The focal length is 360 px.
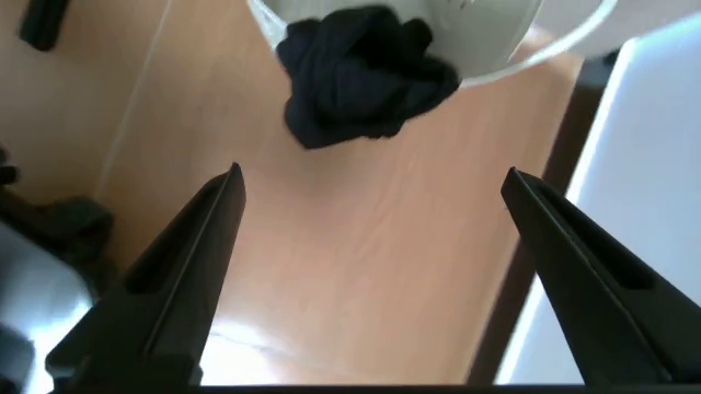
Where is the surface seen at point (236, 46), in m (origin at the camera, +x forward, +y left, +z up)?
(0.664, 0.210, 0.283)

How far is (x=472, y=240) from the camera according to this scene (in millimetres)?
736

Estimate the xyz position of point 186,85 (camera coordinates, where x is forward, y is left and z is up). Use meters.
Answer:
(0.654, 0.298, 0.206)

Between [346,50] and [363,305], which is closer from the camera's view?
[346,50]

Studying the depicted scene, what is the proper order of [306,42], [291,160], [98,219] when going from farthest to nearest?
[291,160]
[98,219]
[306,42]

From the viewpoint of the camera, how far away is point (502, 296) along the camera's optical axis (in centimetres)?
73.8

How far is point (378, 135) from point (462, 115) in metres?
0.336

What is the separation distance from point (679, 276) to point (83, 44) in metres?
0.983

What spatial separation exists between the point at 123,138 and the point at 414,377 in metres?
0.727

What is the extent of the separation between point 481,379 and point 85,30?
99.2 cm

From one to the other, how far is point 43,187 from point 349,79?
1.994 ft

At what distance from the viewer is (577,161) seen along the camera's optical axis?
673mm

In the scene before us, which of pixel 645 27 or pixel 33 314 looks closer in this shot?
pixel 33 314

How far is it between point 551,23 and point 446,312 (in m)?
0.610

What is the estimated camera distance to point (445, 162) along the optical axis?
0.723 m

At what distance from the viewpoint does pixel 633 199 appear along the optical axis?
542mm

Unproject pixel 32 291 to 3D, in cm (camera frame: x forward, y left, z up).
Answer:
(41.8, 37.5, -11.2)

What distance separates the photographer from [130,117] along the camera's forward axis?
64.2cm

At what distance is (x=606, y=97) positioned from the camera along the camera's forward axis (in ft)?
2.162

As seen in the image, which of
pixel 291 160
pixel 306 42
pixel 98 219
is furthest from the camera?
pixel 291 160

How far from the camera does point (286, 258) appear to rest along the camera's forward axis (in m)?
0.685

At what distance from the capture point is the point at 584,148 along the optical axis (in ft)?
2.188

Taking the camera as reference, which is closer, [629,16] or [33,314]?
[33,314]
